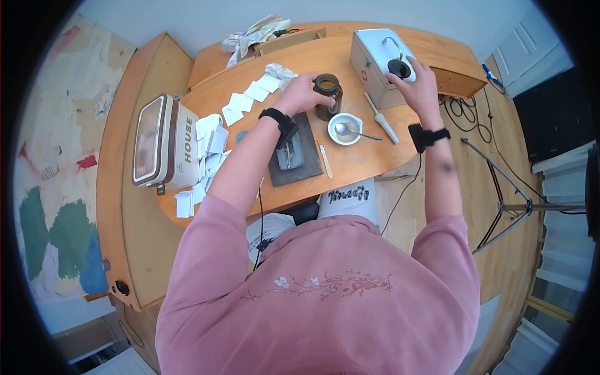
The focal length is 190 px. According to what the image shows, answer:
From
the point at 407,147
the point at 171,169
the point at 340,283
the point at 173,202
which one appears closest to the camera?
the point at 340,283

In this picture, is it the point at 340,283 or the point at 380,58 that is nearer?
the point at 340,283

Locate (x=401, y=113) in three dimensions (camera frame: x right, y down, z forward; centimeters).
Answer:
(30.8, -26.1, 54.1)

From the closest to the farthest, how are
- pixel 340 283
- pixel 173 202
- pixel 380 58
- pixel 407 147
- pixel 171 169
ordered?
pixel 340 283, pixel 380 58, pixel 171 169, pixel 407 147, pixel 173 202

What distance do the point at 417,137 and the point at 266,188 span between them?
1.426ft

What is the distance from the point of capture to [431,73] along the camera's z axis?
307 millimetres

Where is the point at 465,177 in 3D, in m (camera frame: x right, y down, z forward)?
(1.146, -0.105, 1.048)

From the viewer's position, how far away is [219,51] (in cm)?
82.7

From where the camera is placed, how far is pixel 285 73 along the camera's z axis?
0.563 m

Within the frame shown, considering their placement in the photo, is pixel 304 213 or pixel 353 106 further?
pixel 304 213

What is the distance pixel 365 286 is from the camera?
25.5cm

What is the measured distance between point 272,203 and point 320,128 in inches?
10.45

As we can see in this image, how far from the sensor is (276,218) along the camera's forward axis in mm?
698

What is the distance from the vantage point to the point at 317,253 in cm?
40.0

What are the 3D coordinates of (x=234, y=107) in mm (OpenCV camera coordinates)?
(-255, -295, 585)

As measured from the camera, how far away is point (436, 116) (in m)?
0.312

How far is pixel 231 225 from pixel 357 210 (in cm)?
43.2

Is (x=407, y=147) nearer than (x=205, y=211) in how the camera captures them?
No

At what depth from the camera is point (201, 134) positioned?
0.557 meters

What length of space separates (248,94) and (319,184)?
0.403 meters

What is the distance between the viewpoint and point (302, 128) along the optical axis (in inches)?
20.87

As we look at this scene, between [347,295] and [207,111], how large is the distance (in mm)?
718

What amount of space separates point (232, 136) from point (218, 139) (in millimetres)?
56
